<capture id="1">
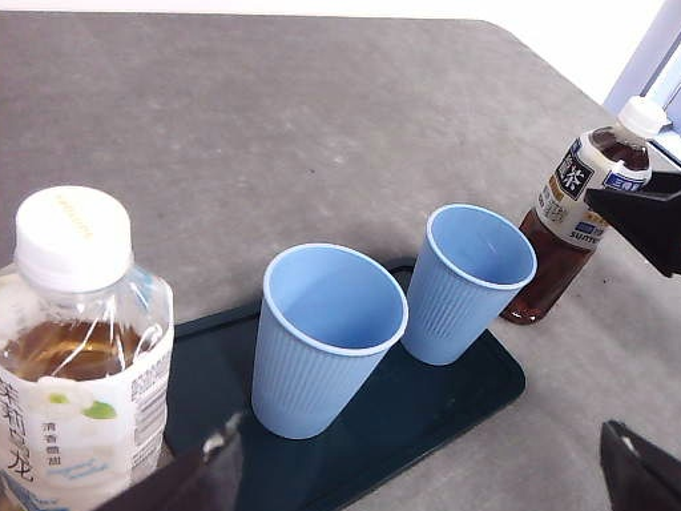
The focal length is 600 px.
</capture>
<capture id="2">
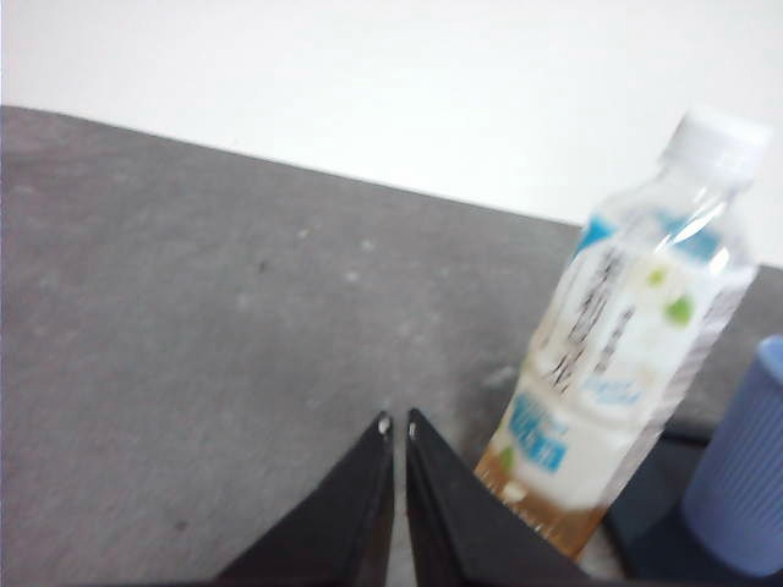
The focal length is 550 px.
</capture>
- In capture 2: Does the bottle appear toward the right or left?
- Right.
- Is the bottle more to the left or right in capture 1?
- Right.
